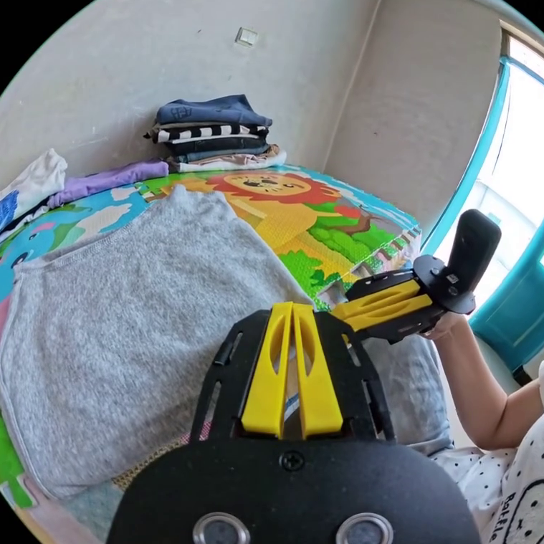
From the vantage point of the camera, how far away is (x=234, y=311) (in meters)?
0.185

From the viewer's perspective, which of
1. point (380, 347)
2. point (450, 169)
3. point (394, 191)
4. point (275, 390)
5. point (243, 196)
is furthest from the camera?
point (394, 191)

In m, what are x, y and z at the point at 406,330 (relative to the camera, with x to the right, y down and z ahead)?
(0.104, 0.043, 0.129)

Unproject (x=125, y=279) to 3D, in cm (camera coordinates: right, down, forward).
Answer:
(-16.8, 0.3, 20.0)

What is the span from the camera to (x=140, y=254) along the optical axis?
0.227 metres

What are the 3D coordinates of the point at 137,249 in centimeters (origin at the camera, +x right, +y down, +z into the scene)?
(-17.1, -3.4, 23.0)

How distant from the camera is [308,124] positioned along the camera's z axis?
1375mm

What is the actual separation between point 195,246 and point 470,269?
307mm

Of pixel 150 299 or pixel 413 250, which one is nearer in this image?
pixel 150 299

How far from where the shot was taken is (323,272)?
0.293m

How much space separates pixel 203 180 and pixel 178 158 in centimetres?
20.5

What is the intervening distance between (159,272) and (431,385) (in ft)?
1.731

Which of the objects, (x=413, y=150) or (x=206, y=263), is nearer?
(x=206, y=263)

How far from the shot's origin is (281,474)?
3.5 cm

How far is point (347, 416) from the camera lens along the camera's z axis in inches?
2.08

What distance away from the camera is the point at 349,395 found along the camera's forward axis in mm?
60

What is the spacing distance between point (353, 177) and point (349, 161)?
15.1cm

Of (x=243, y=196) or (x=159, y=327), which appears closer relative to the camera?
(x=159, y=327)

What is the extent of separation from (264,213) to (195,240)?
0.204 metres

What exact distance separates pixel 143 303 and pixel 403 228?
0.664 meters

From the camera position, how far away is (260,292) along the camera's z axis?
8.16 inches

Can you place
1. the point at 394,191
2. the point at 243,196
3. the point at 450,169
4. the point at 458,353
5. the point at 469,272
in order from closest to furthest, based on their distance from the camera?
the point at 469,272
the point at 458,353
the point at 243,196
the point at 450,169
the point at 394,191

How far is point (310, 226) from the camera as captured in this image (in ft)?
1.326
